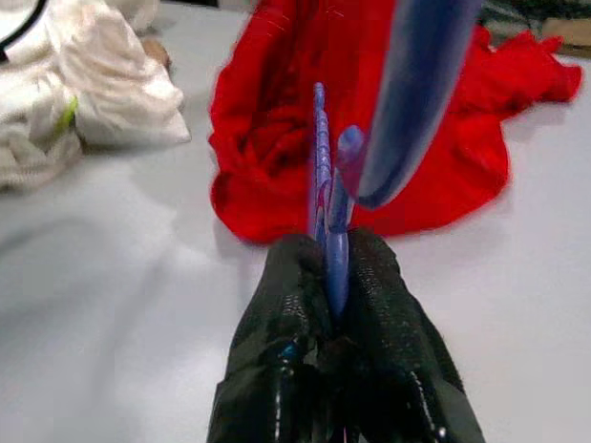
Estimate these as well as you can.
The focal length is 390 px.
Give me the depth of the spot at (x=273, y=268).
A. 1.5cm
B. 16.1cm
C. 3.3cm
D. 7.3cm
D.

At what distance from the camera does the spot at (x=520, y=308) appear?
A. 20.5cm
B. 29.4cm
A.

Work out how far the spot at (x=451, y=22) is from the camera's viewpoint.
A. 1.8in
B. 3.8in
A.

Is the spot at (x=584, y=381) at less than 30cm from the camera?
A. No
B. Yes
B.

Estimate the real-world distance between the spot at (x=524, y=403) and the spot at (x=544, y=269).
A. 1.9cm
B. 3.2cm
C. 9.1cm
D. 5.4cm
C.

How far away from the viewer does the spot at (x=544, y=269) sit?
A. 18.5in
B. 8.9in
B.

